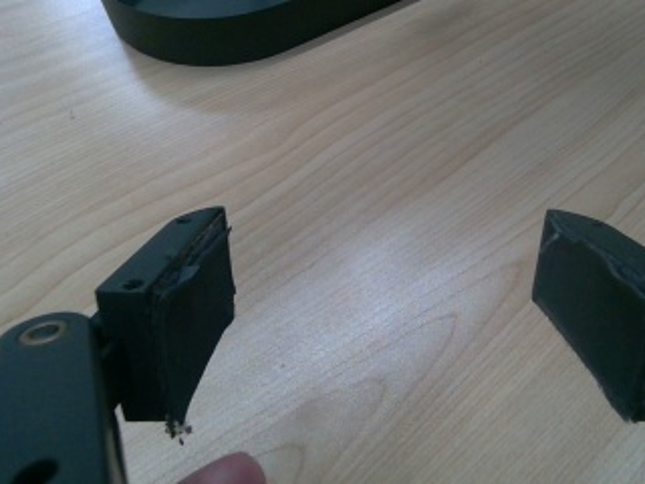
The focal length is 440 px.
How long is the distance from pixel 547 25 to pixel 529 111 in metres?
0.089

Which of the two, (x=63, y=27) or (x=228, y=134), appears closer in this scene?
(x=228, y=134)

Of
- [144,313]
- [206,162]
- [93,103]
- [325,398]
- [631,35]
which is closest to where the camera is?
[144,313]

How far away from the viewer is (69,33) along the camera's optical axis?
284 mm

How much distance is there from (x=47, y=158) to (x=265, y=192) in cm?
11.2

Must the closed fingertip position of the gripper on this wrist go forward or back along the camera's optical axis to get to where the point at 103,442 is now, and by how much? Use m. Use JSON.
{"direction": "back", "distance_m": 0.053}

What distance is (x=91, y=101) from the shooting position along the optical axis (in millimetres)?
249

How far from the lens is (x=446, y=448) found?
14.8cm

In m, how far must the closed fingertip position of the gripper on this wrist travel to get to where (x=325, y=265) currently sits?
0.084

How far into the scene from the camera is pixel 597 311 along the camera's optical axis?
82 millimetres

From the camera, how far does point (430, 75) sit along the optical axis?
0.828ft

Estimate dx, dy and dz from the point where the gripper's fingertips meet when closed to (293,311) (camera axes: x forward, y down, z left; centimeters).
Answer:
(7.1, 3.3, 2.5)

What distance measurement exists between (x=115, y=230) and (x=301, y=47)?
15.5 cm

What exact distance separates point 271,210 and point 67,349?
14.1 centimetres

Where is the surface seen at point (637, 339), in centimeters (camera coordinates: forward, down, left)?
(7.1, 1.7, -5.5)

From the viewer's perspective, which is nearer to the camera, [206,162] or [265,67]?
[206,162]

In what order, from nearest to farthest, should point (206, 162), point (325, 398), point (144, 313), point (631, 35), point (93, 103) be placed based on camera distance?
point (144, 313) < point (325, 398) < point (206, 162) < point (93, 103) < point (631, 35)

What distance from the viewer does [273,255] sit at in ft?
0.633

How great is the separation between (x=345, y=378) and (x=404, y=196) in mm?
90

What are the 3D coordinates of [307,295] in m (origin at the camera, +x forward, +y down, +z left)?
(0.182, 0.022, 0.006)

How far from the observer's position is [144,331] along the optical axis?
7.4 centimetres

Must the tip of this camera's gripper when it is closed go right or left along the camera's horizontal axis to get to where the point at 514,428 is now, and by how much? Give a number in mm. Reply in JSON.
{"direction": "right", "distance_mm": 55}

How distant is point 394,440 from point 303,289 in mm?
68

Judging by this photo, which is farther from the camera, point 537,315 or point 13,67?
point 13,67

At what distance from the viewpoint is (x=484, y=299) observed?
17.7 centimetres

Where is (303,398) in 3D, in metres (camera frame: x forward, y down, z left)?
(0.160, 0.057, 0.007)

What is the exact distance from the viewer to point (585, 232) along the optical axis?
0.288ft
